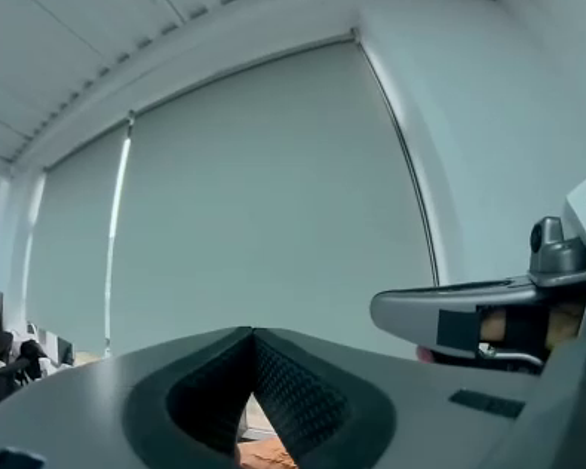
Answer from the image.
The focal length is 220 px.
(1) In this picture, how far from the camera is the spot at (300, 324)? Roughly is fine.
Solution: About 89 cm.
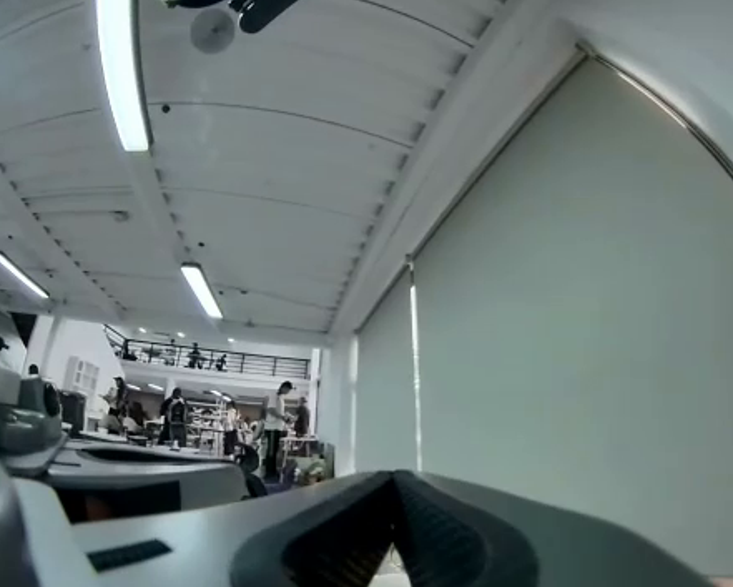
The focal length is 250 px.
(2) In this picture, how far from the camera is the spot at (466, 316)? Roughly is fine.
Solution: About 124 cm.
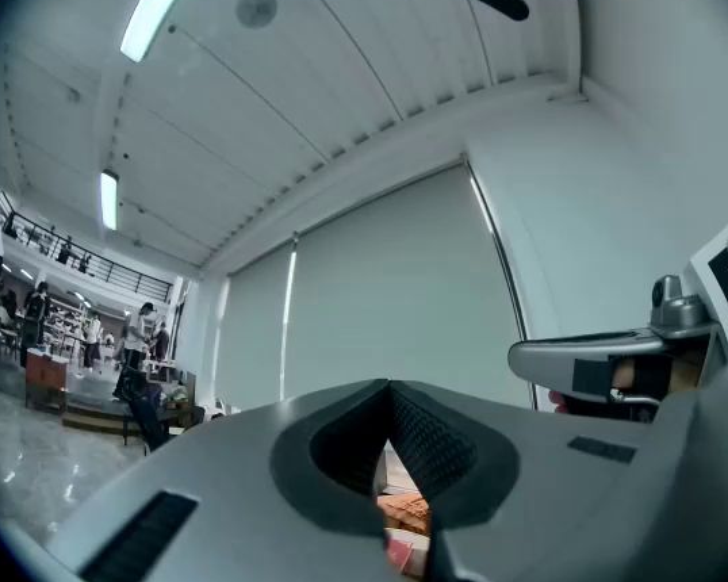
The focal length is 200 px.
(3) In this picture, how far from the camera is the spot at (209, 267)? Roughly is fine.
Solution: About 305 cm.
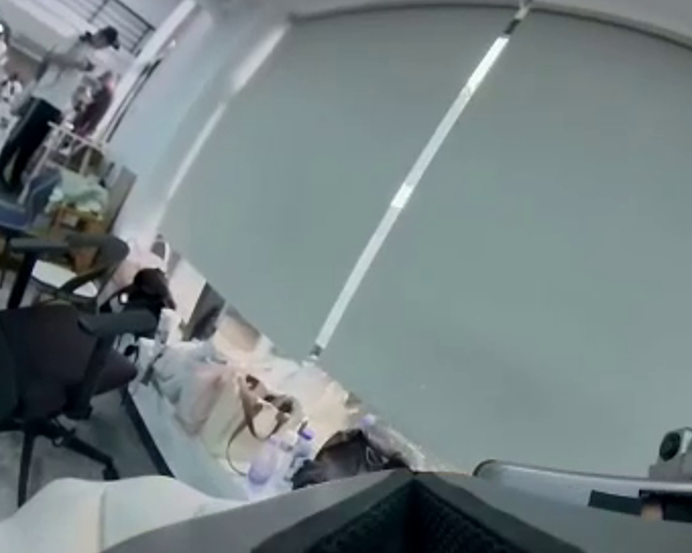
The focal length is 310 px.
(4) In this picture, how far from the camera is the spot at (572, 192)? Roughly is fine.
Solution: About 73 cm.
